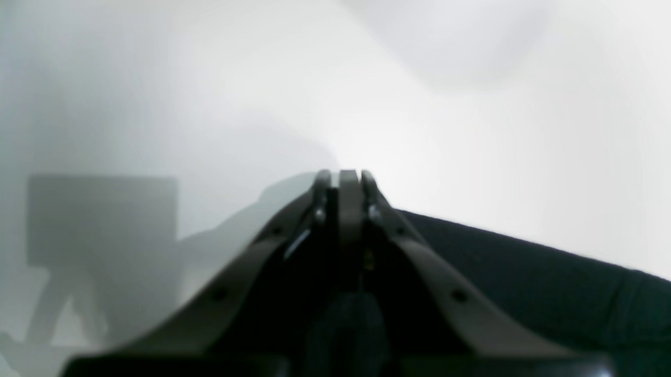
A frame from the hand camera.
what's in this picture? A blurry dark gripper is at the bottom centre, in front of dark, fabric-like material on a pale surface with soft grey shadows.
Quick one: depth of the point @ <524, 277> in cm? about 14.1cm
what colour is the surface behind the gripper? pale grey-white
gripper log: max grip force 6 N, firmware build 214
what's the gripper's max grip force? The max grip force is 6 N.
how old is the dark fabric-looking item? can't tell from the photo
